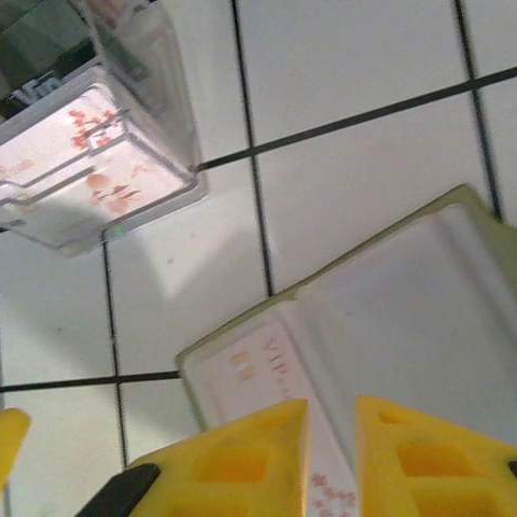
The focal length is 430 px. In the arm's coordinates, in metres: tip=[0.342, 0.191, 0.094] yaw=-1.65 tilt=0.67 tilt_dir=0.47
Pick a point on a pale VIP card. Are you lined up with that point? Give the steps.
Pale VIP card: pixel (257, 372)
Spot straight below the gripper: (408, 367)
Gap right in the picture ≈ -0.069 m
Gap up in the picture ≈ -0.004 m
Picture right, in the arm's axes = (cos(yaw), sin(yaw)) = (cos(-1.65), sin(-1.65)) = (-0.079, -0.997)
Picture up, in the arm's axes = (-sin(yaw), cos(yaw)) = (0.997, -0.079)
Move = gap right × picture right + gap up × picture up = -0.069 × (-0.079, -0.997) + (-0.004) × (0.997, -0.079) = (0.001, 0.069) m
Target = tip + move = (0.342, 0.191) + (0.001, 0.069) = (0.343, 0.260) m
Distance to move = √(0.001² + 0.069²) = 0.069 m
Lined up (within 0.02 m)? 0.069 ≥ 0.02, so no
